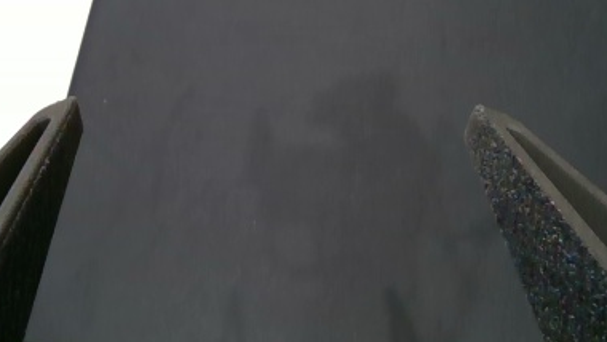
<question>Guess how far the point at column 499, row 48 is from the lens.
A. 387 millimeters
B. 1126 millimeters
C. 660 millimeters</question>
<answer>A.</answer>
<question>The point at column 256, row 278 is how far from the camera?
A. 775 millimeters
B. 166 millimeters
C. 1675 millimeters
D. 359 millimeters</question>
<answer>D.</answer>
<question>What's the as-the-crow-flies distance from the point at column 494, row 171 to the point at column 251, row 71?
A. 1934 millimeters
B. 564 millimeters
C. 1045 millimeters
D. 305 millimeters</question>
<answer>D.</answer>
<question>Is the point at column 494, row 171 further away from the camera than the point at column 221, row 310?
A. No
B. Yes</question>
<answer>A.</answer>
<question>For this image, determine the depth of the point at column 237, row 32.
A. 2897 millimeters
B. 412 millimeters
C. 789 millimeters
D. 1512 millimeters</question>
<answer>B.</answer>
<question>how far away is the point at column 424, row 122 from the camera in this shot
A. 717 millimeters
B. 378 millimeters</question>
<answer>B.</answer>
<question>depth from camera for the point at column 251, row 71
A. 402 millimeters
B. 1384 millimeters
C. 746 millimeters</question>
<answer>A.</answer>
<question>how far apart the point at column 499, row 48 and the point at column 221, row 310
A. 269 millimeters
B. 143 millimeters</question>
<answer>A.</answer>
